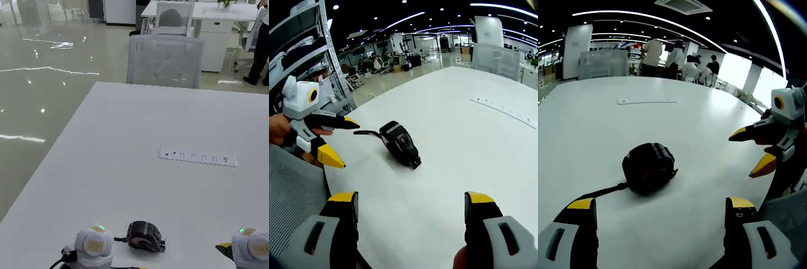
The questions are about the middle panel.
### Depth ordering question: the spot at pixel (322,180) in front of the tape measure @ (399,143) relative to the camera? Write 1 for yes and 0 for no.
0

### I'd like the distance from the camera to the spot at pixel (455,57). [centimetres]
439.8

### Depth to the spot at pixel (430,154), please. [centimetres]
27.2

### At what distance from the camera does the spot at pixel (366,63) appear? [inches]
195.1

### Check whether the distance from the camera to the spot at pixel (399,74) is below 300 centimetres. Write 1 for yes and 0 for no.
0

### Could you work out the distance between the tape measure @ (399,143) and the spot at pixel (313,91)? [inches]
8.0

